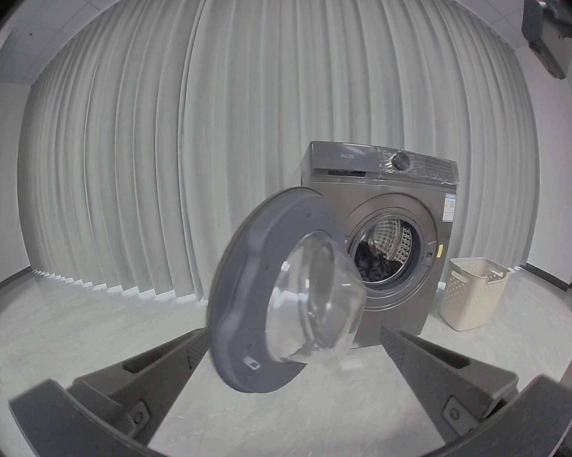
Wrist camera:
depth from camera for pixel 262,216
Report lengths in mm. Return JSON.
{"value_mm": 249}
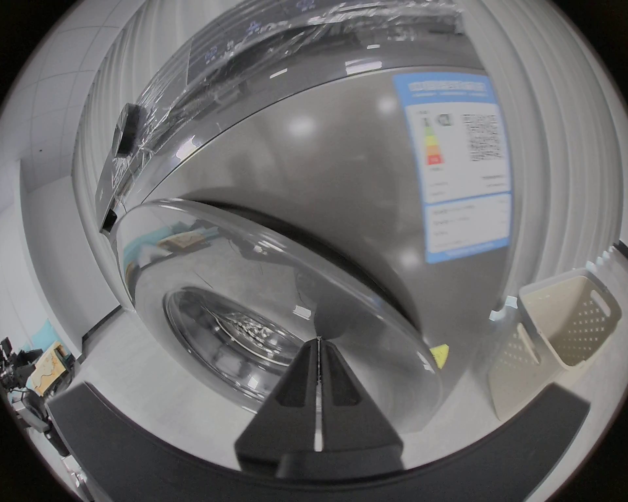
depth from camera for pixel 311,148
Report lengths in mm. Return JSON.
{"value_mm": 85}
